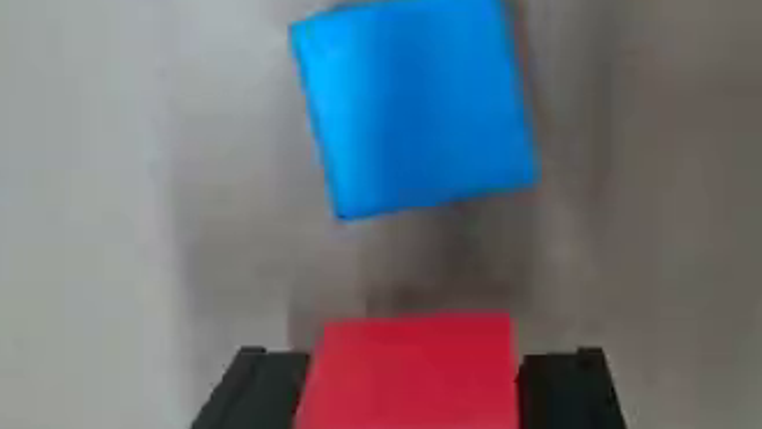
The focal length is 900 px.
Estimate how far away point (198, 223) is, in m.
0.19
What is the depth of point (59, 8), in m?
0.18
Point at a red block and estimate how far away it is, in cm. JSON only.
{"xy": [408, 413], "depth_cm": 12.4}
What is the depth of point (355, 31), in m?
0.15
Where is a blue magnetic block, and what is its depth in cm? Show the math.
Position in the image: (413, 89)
Edge pixels: (313, 122), (520, 78)
Size in the image = √((520 - 313)² + (122 - 78)²) = 212 px
Physical size ≈ 3.6 cm
Depth = focal length × physical size / size in the image = 900 × 3.6 / 212 = 15.3 cm
